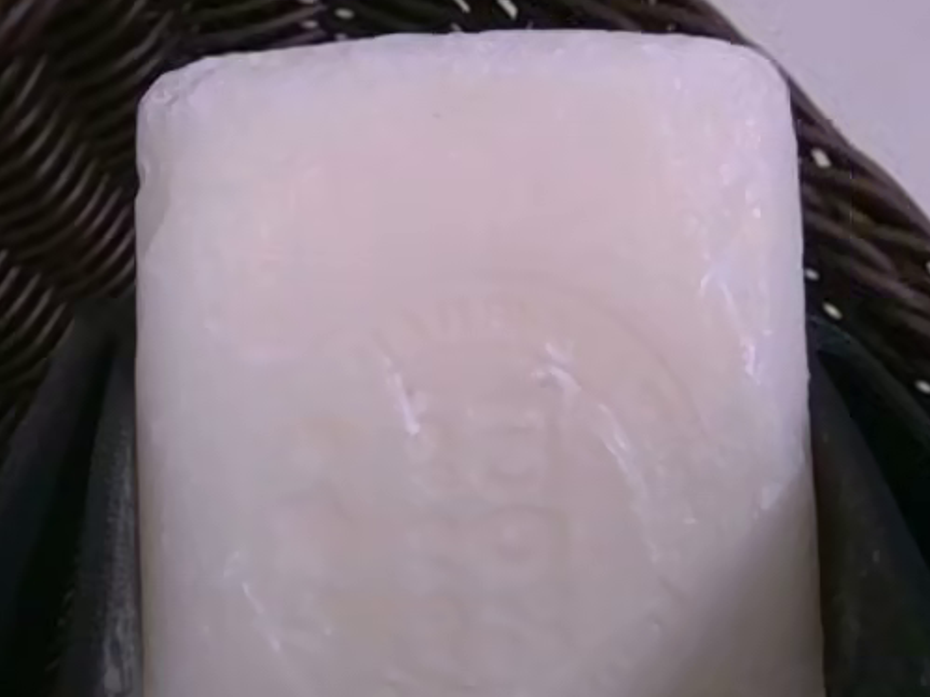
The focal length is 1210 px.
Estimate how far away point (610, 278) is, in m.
0.107
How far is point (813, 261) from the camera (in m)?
0.169
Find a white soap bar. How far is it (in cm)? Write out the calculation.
Position in the image: (485, 584)
Edges: (141, 535), (810, 517)
Size in pixels = √((810 − 141)² + (535 − 517)²) = 669 px
Actual size ≈ 6.0 cm
Distance = focal length × actual size / size in pixels = 1210 × 6.0 / 669 = 10.9 cm
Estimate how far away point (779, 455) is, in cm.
10.7
